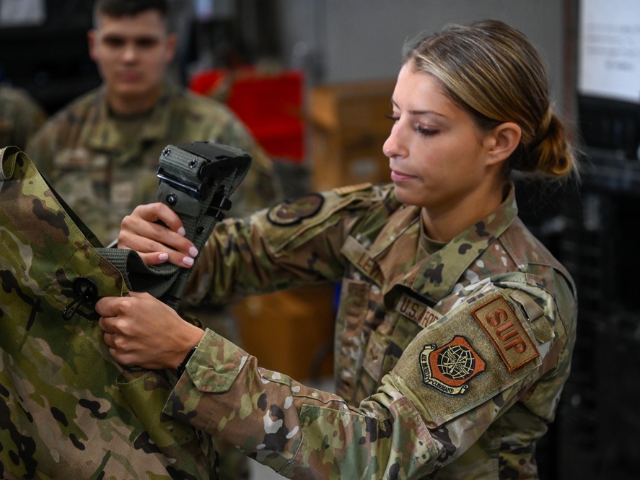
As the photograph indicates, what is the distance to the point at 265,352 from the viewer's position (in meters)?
3.85

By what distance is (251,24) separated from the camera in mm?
5028

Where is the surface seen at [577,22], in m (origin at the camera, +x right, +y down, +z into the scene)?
(0.70, -0.59, 2.27)

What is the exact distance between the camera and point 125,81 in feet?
8.52

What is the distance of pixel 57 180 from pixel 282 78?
1.69m

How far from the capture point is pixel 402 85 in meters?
1.36

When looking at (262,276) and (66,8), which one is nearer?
(262,276)

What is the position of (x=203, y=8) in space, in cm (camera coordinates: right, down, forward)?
(-73, -144, 519)

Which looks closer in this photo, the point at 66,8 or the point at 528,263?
the point at 528,263

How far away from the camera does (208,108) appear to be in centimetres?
266

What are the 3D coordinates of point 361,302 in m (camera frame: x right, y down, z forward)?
(0.07, 0.11, 1.51)

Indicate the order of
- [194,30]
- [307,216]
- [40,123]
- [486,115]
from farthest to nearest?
1. [194,30]
2. [40,123]
3. [307,216]
4. [486,115]

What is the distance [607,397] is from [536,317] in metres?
1.17

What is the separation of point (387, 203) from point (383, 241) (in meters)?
0.11

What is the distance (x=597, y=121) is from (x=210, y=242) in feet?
3.99

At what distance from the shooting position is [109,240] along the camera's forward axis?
8.09 feet

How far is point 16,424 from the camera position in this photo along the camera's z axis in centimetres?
118

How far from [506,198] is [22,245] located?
0.80m

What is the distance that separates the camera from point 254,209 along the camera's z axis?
254 centimetres

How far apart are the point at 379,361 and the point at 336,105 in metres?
2.05

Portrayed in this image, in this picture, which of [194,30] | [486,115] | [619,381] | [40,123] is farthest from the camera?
[194,30]

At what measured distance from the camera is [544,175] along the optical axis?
1491 mm

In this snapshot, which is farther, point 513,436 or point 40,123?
point 40,123
